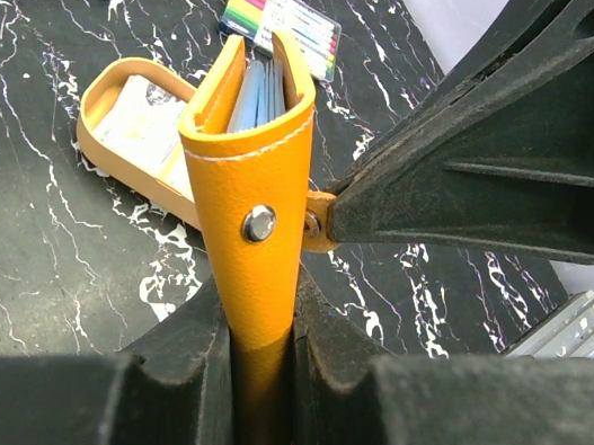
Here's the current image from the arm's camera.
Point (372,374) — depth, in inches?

1.3

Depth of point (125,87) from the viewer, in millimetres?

409

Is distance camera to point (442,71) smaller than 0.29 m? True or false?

false

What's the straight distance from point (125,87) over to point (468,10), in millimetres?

538

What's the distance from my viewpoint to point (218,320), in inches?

3.8

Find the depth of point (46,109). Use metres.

0.394

